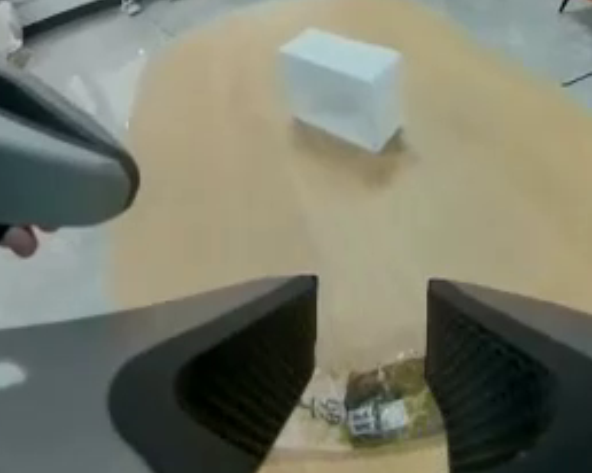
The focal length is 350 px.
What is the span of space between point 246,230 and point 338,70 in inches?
5.70

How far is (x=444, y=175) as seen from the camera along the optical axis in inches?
10.45

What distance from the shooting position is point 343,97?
0.865ft

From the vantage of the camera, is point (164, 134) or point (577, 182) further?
point (164, 134)

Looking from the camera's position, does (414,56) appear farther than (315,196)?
Yes

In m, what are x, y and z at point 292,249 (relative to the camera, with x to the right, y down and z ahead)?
(-0.003, 0.009, 0.265)

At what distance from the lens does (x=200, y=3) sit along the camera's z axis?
1.841 meters

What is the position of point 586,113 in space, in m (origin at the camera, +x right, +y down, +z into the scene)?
(0.291, -0.105, 0.258)

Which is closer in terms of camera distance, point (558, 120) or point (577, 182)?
point (577, 182)

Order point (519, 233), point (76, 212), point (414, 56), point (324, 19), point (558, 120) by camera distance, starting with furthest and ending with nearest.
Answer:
1. point (324, 19)
2. point (414, 56)
3. point (558, 120)
4. point (519, 233)
5. point (76, 212)

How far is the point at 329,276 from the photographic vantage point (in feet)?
0.811

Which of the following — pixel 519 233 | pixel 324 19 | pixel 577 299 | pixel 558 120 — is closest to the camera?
pixel 577 299

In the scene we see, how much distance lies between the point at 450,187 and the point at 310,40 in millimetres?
177

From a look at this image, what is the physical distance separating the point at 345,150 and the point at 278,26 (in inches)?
12.56

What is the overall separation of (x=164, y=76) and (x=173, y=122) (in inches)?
4.90

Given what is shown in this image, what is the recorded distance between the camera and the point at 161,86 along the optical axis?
43.7cm

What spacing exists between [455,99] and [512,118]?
0.207 feet

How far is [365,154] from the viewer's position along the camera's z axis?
295 millimetres

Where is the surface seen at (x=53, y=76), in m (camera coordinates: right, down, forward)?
(-1.340, -0.730, 1.619)

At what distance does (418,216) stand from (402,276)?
1.95 inches

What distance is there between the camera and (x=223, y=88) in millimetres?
403

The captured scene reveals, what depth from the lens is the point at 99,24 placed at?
195.9cm

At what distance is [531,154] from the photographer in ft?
0.829
